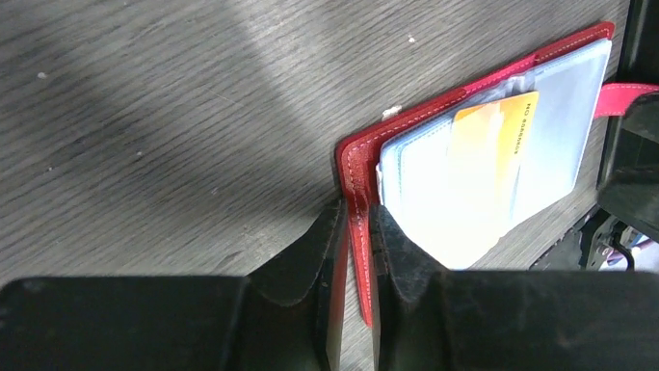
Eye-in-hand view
Q: Could you estimate how far the red card holder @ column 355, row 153 is from the camera?
Options: 19 inches | 36 inches | 6 inches | 10 inches
A: 6 inches
